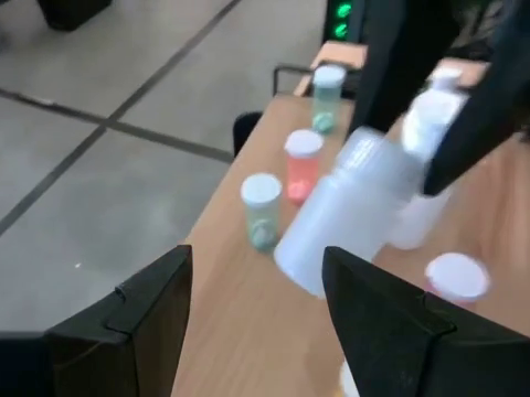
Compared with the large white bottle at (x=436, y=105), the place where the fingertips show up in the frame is lower.
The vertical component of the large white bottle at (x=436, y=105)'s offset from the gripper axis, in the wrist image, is 0.03 meters up.
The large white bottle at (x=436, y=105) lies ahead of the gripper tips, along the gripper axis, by 0.16 meters.
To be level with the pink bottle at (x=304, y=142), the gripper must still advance 0.17 meters.
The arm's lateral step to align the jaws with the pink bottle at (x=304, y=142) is 0.04 meters to the right.
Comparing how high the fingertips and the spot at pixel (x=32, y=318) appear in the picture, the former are higher.
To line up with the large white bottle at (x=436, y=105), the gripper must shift right.
